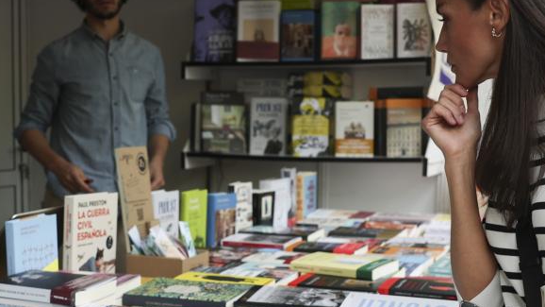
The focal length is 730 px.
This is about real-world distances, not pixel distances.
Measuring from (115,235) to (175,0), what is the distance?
2.74 metres

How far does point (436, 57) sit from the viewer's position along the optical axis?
355 centimetres

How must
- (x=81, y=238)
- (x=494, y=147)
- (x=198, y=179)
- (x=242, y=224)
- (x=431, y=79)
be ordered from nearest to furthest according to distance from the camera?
1. (x=494, y=147)
2. (x=81, y=238)
3. (x=242, y=224)
4. (x=431, y=79)
5. (x=198, y=179)

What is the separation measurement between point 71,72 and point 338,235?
1393mm

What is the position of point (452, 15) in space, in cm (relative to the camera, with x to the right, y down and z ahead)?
(29, -23, 118)

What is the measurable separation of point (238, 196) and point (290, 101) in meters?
1.33

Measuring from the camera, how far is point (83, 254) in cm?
209

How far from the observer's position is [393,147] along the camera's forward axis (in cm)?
382

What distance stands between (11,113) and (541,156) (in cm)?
460

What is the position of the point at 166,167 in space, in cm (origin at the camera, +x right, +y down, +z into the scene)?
(-68, 9, 474)

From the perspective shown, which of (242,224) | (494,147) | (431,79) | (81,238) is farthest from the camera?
(431,79)

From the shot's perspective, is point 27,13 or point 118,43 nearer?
point 118,43

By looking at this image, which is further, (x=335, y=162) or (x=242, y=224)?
(x=335, y=162)

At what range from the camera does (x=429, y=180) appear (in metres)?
4.07

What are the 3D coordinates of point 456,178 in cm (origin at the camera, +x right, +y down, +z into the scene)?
(32, 4, 126)

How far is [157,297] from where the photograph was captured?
1793 millimetres

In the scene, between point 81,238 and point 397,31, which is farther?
point 397,31

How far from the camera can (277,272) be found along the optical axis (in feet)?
7.09

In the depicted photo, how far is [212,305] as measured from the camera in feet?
5.70

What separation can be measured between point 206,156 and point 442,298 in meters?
2.62

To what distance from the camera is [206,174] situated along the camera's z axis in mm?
4618

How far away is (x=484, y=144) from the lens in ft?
3.89

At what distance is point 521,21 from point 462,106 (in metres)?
0.25
